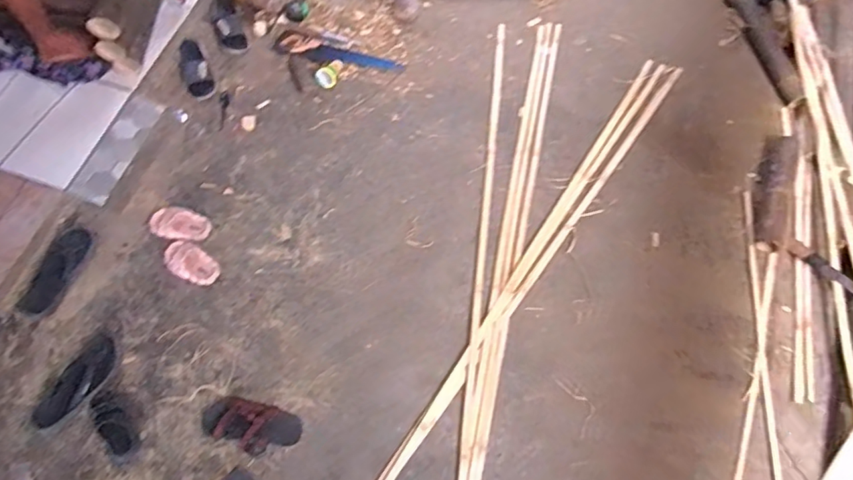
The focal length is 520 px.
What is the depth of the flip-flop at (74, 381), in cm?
142.6
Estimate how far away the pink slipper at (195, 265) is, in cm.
158.3
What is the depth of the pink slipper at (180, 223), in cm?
163.3
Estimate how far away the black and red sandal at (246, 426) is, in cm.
140.2
